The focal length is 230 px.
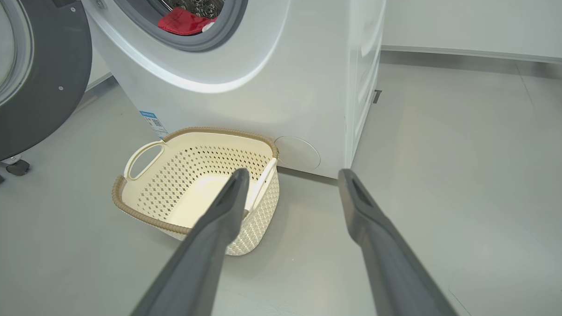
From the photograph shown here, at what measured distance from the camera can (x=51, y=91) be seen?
1.414 feet

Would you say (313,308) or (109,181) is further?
(109,181)

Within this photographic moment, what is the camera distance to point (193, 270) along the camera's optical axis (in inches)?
2.58

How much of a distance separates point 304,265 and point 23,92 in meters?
0.591

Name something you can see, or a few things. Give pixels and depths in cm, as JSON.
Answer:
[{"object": "blue label", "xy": [150, 120], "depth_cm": 66.0}, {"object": "clothes", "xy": [181, 22], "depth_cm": 47.1}]

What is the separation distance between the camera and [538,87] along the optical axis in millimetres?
718

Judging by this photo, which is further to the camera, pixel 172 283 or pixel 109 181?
pixel 109 181

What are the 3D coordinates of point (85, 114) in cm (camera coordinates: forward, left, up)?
(104.0, 87.4, 19.6)

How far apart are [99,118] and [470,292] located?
131.4 centimetres

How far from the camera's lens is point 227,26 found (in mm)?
387

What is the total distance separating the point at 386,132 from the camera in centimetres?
66.7

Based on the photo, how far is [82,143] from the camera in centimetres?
86.9

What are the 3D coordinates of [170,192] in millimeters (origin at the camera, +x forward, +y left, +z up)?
(544, 260, -81)

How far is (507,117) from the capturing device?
0.642 m

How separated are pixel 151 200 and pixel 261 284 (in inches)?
11.38

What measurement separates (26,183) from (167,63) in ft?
2.333

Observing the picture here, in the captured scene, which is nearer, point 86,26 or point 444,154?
point 86,26

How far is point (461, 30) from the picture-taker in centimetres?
74.4
